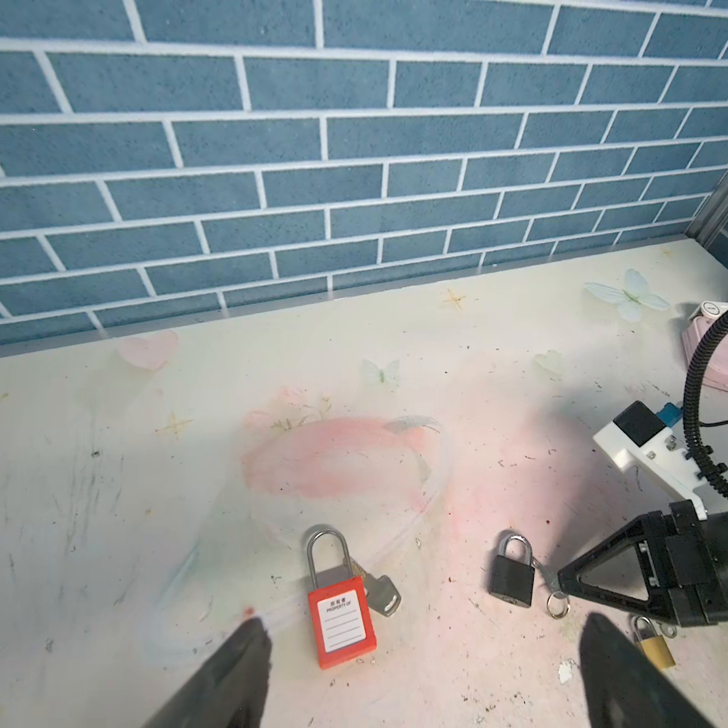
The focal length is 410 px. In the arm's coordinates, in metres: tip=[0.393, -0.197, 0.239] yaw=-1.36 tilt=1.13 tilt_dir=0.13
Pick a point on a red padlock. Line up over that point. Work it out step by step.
Red padlock: at (343, 614)
Spot straight below the gripper: (361, 704)
Offset right in the picture ≈ -0.018 m
Offset up in the picture ≈ 0.047 m
Picture right, in the arm's axes = (cos(yaw), sin(yaw)) = (cos(-1.36), sin(-1.36)) = (0.209, -0.978)
Picture up, in the arm's axes = (-sin(yaw), cos(yaw)) = (0.978, 0.209)
Move = offset right × picture right + offset up × picture up = -0.018 × (0.209, -0.978) + 0.047 × (0.978, 0.209) = (0.042, 0.027) m
New position = tip + move = (0.393, -0.197) + (0.042, 0.027) = (0.435, -0.170) m
Length of the move = √(0.042² + 0.027²) = 0.050 m
Lined up already (within 0.02 m)? 0.050 ≥ 0.02, so no
